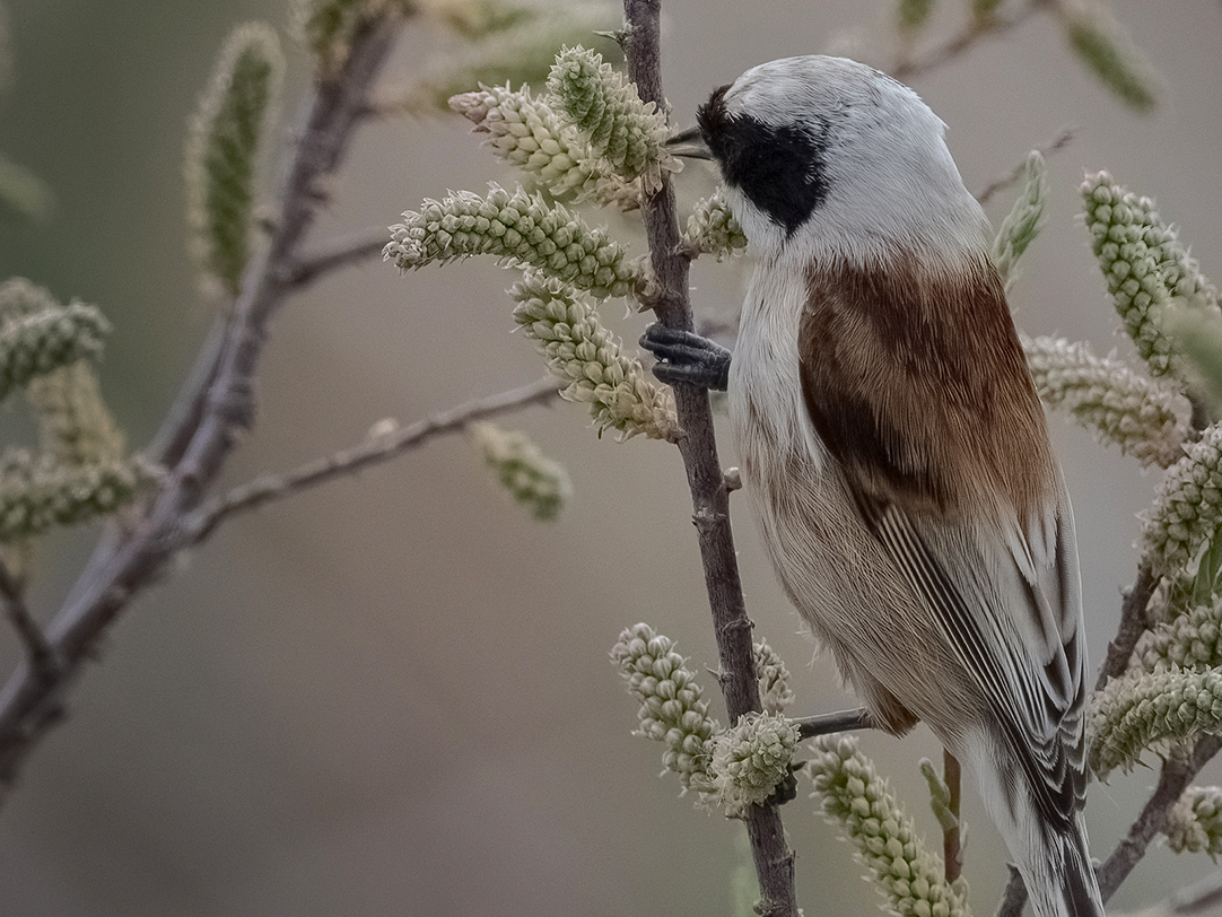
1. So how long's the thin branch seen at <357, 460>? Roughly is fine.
0.04 meters
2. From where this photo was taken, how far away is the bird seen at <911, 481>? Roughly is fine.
0.20 meters
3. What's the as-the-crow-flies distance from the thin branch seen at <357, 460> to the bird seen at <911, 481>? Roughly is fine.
0.06 meters
